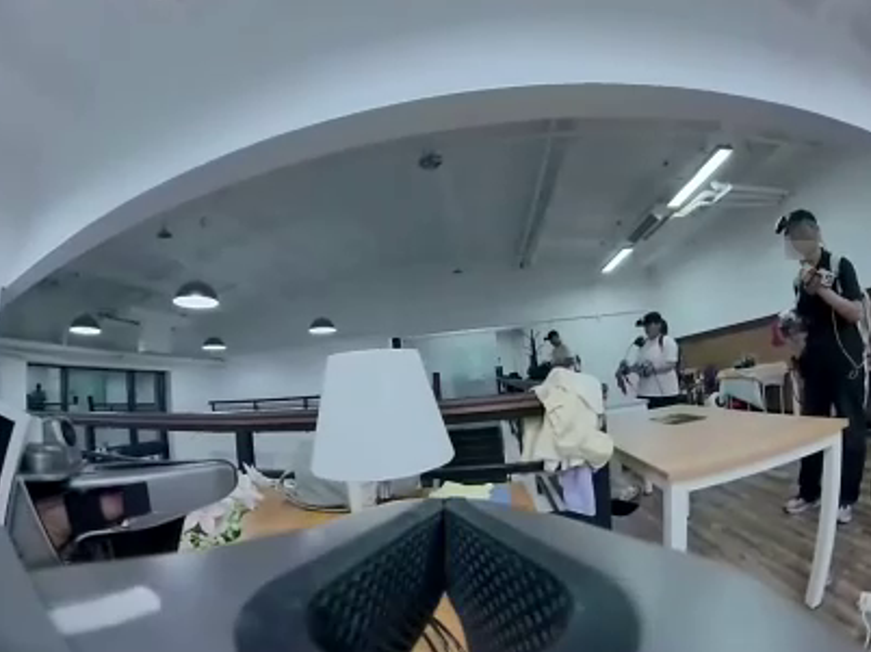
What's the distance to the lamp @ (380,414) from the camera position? Depth: 40.6 centimeters.
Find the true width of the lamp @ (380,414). I'd put it at 17.1 centimeters.
